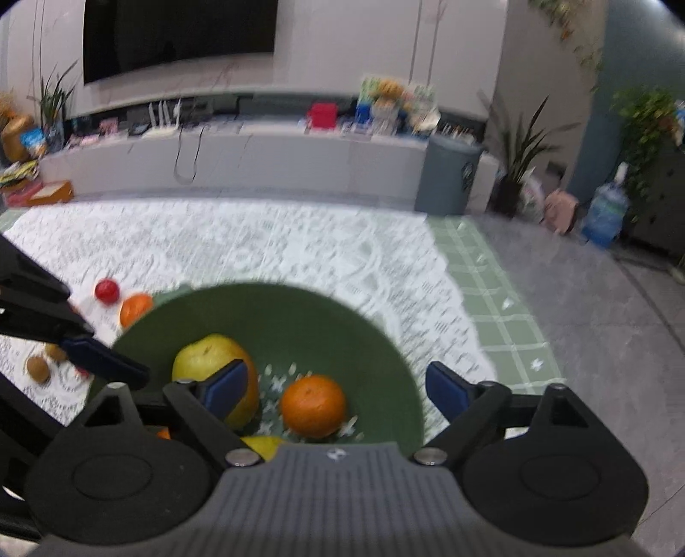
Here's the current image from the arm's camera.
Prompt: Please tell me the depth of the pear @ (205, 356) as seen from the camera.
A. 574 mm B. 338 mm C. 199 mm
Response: C. 199 mm

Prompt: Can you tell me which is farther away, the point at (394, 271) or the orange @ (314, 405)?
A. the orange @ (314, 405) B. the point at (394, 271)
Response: B. the point at (394, 271)

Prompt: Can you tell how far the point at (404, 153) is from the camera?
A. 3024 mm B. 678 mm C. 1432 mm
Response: C. 1432 mm

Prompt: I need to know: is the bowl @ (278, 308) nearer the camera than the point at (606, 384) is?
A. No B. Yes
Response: B. Yes

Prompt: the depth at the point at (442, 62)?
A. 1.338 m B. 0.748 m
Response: A. 1.338 m

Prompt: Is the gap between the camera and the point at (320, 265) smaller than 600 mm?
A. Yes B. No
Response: A. Yes

